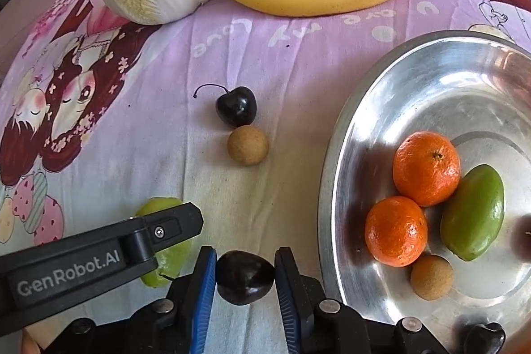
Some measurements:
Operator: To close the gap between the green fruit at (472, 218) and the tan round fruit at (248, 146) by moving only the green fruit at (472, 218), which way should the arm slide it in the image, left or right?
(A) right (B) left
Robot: B
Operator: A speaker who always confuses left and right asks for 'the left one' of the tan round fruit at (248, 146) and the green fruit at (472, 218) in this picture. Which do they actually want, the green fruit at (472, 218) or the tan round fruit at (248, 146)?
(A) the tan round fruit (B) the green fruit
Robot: B
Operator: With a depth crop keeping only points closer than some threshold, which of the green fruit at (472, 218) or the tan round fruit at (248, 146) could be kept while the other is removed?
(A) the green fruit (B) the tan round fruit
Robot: A
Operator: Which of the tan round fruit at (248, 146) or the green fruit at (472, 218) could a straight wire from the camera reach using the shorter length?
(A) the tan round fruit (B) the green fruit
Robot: B
